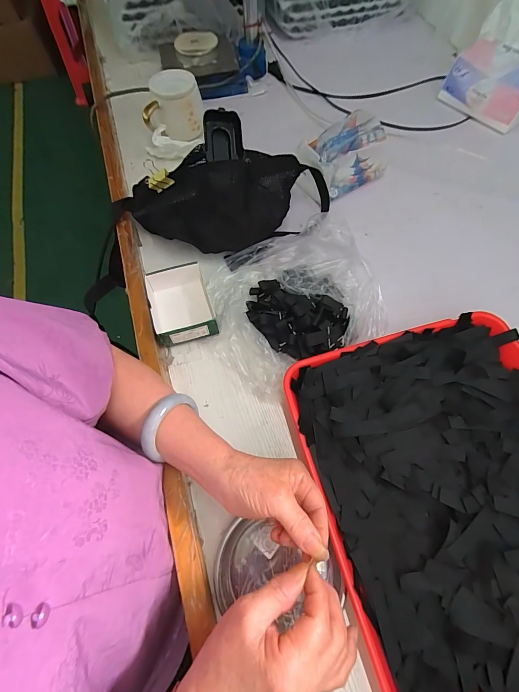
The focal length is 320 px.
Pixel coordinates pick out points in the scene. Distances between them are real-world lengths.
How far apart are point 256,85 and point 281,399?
67.1 cm

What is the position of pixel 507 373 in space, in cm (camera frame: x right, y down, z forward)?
(31.0, 3.4, 40.2)

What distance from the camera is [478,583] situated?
307mm

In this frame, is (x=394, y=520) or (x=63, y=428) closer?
(x=63, y=428)

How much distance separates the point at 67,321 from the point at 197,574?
0.279 meters

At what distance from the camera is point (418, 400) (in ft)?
1.256

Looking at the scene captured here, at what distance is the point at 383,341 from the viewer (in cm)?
40.9

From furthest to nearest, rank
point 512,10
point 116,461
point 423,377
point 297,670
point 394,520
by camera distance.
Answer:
point 512,10
point 423,377
point 394,520
point 116,461
point 297,670

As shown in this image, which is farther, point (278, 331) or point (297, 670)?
point (278, 331)

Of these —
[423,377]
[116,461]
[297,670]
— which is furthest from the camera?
[423,377]

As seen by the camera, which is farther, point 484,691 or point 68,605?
point 484,691

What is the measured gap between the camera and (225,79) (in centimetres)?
65.1

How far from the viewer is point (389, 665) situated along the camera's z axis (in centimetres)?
29.8

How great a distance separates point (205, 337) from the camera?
449 mm

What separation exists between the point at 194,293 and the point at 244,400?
187 mm

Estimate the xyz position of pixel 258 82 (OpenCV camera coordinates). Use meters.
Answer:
(-0.002, -0.554, 0.677)

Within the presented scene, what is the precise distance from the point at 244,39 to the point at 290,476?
2.723 ft

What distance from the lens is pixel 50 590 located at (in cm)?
20.1

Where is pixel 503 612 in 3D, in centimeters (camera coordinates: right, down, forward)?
(22.6, 24.7, 29.9)

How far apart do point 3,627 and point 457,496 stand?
381 mm

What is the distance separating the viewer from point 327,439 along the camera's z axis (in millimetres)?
365

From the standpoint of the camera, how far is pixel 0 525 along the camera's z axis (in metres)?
0.179

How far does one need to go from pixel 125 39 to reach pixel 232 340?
0.775 metres
